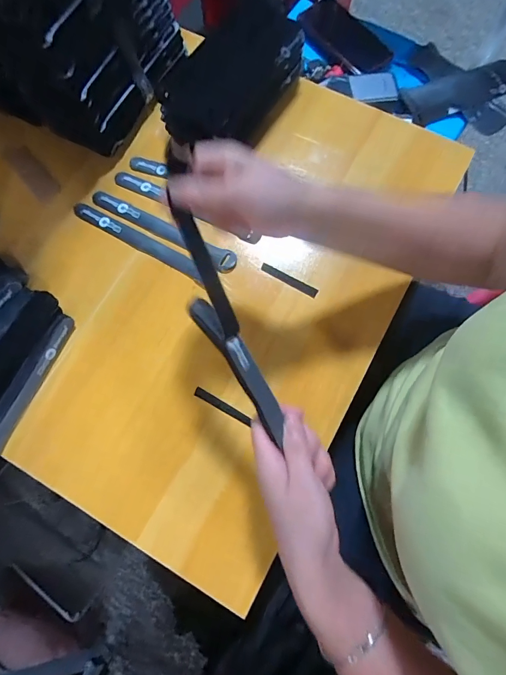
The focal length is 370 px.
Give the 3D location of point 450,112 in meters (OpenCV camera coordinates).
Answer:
(0.340, -0.389, 0.637)

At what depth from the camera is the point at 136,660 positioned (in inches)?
30.09

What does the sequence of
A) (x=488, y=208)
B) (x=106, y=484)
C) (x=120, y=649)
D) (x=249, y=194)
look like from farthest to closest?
(x=120, y=649)
(x=106, y=484)
(x=488, y=208)
(x=249, y=194)

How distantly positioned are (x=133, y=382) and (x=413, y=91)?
0.658 meters

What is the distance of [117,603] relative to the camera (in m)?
0.792

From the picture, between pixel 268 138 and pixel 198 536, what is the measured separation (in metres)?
0.485

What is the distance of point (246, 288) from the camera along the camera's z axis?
42.9 cm

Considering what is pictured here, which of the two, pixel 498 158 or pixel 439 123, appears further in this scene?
pixel 498 158

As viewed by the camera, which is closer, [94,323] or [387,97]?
[94,323]

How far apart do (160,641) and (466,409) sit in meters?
0.870

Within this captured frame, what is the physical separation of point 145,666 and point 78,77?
103.1 cm

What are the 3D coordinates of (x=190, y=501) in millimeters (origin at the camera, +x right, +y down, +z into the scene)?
(-62, 163, 365)

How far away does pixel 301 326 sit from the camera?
1.361ft

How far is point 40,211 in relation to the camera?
47.6cm

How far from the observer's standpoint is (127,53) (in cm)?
45.4

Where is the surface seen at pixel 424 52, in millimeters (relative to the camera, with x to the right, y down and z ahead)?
(305, -507, 657)

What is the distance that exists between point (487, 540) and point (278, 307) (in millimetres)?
284

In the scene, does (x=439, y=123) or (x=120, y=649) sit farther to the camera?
(x=120, y=649)

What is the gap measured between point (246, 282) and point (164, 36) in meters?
0.360

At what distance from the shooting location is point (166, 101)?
428 millimetres

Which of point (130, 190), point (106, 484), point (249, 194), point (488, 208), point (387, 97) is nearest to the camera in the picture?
point (249, 194)

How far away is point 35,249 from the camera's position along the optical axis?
461 mm

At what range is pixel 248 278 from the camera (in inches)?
17.07
